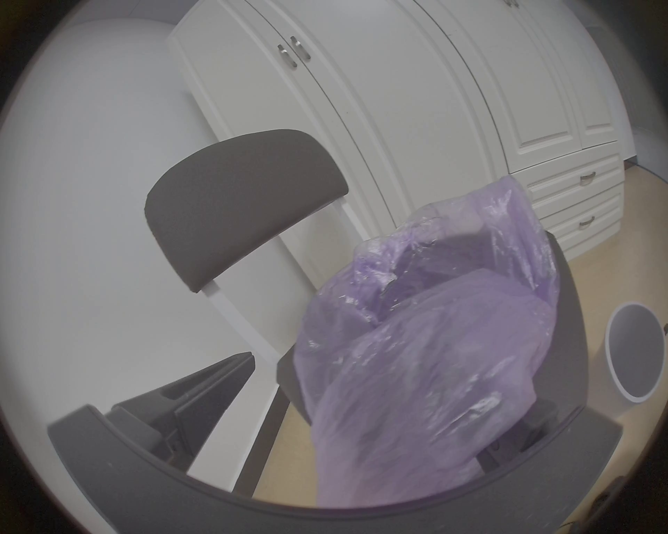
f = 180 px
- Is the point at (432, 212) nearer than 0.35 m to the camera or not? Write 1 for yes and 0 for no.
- 1
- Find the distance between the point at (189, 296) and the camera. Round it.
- Relative to the camera, the point at (189, 296) sits at a depth of 0.50 m.
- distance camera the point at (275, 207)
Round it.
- Along the camera's viewing axis, the point at (275, 207) is 0.30 m out.
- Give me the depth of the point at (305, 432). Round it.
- The camera is separated from the point at (305, 432) by 0.51 m.
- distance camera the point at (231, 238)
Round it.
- In this image, the depth of the point at (231, 238) is roughly 0.24 m.
